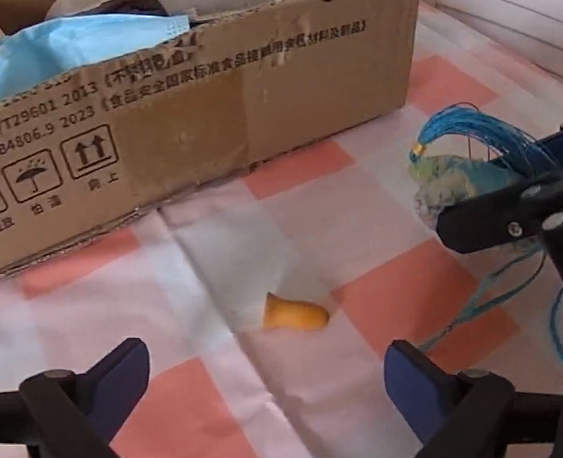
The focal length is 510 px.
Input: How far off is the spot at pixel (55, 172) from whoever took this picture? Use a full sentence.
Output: Looking through the camera, the spot at pixel (55, 172) is about 177 millimeters away.
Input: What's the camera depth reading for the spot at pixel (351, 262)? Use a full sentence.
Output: The spot at pixel (351, 262) lies at roughly 203 millimeters from the camera.
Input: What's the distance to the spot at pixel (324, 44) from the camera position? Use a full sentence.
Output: Seen from the camera, the spot at pixel (324, 44) lies at a depth of 204 millimeters.
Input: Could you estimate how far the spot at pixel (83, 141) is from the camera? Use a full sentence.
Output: From where the picture was taken, the spot at pixel (83, 141) is about 175 millimeters away.
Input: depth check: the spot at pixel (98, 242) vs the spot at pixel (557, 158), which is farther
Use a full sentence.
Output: Checking the spot at pixel (98, 242) against the spot at pixel (557, 158), the farther from the camera turns out to be the spot at pixel (98, 242).
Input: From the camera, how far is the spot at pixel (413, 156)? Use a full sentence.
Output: From the lens, the spot at pixel (413, 156) is about 187 millimeters away.
